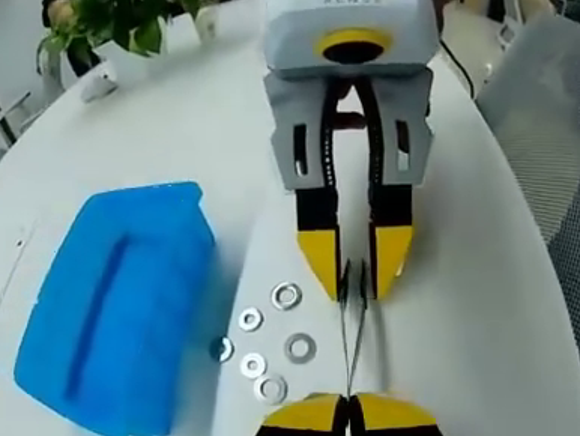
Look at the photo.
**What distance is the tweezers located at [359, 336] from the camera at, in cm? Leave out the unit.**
17.3

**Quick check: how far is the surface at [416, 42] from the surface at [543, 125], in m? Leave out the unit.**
0.275

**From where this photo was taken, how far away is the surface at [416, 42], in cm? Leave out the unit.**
9.7

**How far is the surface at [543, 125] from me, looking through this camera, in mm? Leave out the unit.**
252

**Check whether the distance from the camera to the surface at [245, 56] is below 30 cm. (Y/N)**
N

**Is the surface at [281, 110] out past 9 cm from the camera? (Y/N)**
Y

